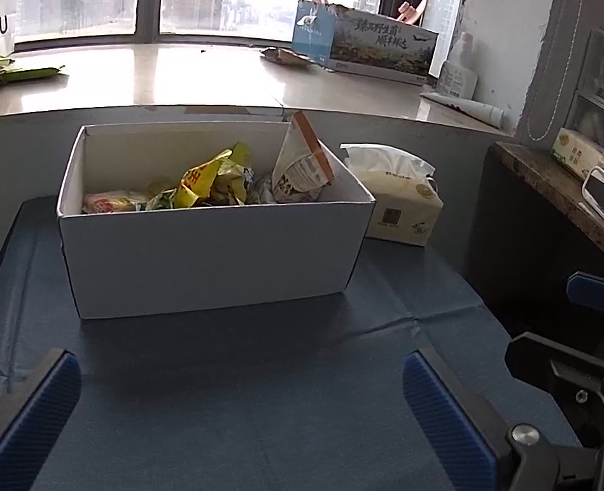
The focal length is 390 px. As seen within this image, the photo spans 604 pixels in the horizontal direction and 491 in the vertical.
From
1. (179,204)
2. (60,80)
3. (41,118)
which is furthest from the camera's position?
(60,80)

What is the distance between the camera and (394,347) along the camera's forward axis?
0.394 metres

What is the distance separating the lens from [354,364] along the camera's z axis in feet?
1.202

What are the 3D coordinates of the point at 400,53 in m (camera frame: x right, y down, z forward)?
(0.259, -0.472, 0.878)

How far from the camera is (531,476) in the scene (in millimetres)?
60

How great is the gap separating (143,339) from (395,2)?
1163mm

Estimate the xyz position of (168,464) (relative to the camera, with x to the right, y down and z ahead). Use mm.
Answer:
(-94, 166, 249)

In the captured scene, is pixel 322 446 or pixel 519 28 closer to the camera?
pixel 322 446

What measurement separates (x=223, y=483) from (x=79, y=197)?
33.1cm

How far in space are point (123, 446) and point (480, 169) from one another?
2.653ft

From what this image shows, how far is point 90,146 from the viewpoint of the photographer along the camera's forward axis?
42.1cm

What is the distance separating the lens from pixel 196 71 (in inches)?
25.75

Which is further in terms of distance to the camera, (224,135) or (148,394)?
(224,135)

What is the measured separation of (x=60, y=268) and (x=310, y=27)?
32.27 inches

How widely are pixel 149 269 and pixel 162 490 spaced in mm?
187

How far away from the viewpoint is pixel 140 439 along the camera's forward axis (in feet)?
0.845

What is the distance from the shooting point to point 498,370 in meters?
0.391

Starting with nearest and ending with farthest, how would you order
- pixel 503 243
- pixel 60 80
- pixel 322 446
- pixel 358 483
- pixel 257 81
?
pixel 358 483 < pixel 322 446 < pixel 60 80 < pixel 257 81 < pixel 503 243

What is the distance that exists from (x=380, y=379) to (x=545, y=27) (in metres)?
0.776

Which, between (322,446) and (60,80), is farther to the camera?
(60,80)

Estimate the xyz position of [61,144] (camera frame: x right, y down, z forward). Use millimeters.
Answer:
(-320, -137, 443)

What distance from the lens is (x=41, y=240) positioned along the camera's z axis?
1.326ft

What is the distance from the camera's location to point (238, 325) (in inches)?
14.82
